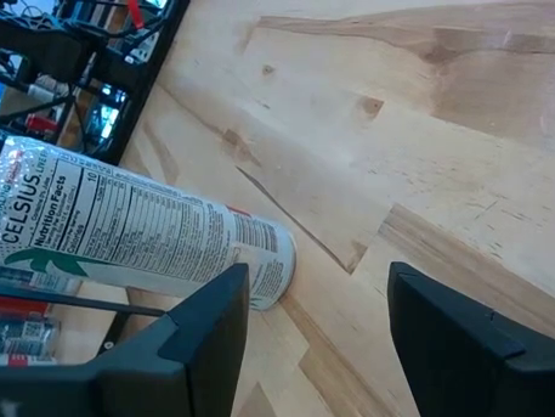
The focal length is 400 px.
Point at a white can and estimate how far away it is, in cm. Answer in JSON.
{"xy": [69, 218], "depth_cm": 16.3}
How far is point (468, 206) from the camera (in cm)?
16.8
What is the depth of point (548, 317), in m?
0.135
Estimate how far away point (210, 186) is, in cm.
36.9
